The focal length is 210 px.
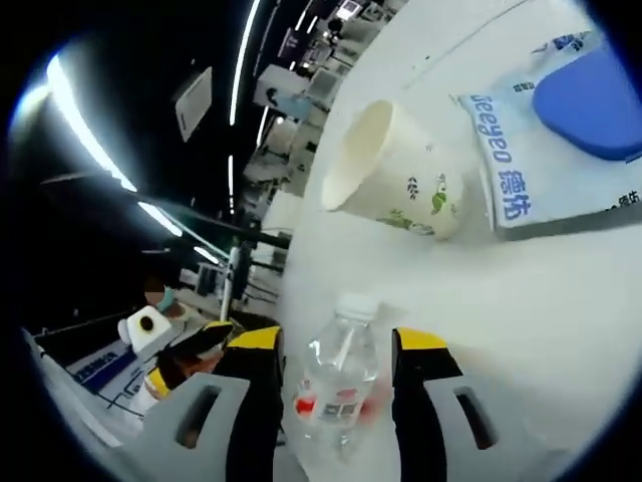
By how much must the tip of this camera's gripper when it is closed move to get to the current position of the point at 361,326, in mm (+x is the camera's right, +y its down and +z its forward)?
(9, 12, 16)

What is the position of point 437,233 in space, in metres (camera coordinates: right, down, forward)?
(0.066, 0.000, 0.123)

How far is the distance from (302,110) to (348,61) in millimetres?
1170

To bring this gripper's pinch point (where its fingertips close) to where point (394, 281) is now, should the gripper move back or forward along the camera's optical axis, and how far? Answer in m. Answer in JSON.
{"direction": "forward", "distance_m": 0.040}

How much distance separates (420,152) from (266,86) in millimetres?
5458

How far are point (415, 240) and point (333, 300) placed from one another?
0.459 feet

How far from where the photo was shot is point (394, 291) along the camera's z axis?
0.163 meters

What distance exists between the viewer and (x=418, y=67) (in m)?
0.217

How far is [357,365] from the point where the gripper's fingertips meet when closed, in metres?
0.040

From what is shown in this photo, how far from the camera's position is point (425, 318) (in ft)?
0.409

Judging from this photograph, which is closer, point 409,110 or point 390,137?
point 390,137

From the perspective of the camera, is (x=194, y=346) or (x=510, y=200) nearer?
(x=510, y=200)

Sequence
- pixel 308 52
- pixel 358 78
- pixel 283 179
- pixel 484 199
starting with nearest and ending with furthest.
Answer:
1. pixel 484 199
2. pixel 358 78
3. pixel 308 52
4. pixel 283 179

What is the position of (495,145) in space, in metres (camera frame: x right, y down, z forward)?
(0.093, -0.051, 0.088)

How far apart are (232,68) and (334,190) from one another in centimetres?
509.4

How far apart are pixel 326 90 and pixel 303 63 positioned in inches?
37.81

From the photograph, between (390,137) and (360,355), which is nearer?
(390,137)

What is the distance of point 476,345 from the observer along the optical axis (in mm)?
83

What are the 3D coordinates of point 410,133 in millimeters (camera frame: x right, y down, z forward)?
(34, -44, 81)

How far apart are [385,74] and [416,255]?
378 millimetres

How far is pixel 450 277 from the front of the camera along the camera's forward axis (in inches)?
4.65

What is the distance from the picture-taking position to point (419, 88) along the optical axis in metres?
0.206

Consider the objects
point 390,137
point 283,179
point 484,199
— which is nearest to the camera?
point 390,137

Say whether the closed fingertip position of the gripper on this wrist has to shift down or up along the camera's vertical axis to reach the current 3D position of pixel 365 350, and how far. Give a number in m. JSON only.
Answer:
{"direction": "down", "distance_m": 0.033}

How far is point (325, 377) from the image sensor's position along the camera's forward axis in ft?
0.400

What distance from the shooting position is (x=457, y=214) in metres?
0.113

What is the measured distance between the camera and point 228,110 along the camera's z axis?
404.3 centimetres
